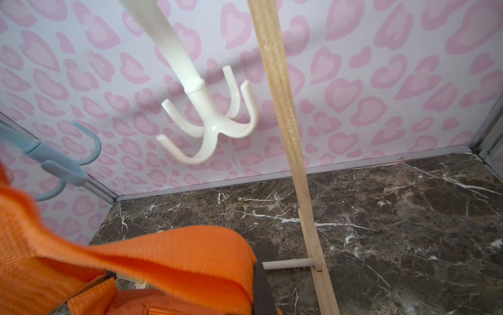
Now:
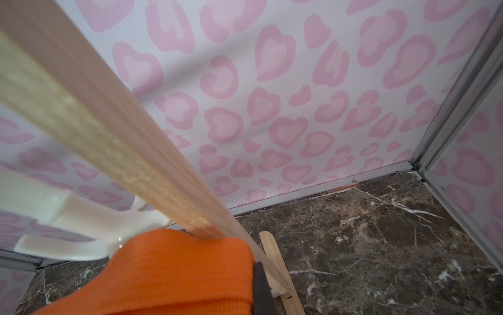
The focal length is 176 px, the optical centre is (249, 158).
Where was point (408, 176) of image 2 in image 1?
[465, 156]
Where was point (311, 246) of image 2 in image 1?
[352, 206]
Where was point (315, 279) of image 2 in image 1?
[354, 231]
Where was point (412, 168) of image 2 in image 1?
[470, 151]
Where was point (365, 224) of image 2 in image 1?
[411, 193]
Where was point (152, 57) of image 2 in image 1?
[248, 15]
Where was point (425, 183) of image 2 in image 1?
[486, 165]
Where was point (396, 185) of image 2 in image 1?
[449, 163]
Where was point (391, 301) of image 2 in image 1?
[433, 257]
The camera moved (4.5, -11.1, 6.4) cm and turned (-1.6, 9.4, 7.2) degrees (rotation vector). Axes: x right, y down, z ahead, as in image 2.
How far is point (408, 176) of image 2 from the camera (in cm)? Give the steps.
Same point in image 1: (465, 156)
Lens distortion: small
Corrected for the turn = (465, 156) rotated by (1.6, -9.4, -7.2) degrees = (403, 131)
Shift in y = 131 - 176 = -45 px
Pixels from centre = 131 - 158 = -27 px
Depth = (focal length * move down - pixels from centre * move ahead) / shift = (176 * (-11.1) - (-27) * 6.4) / (-45) = (-1953.6 - (-172.8)) / (-45) = -1780.8 / (-45) = 39.6 cm
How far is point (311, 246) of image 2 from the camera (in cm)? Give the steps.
Same point in image 1: (352, 206)
Lens distortion: small, but non-square pixels can throw off triangulation
Depth by eye ≈ 37.7 cm
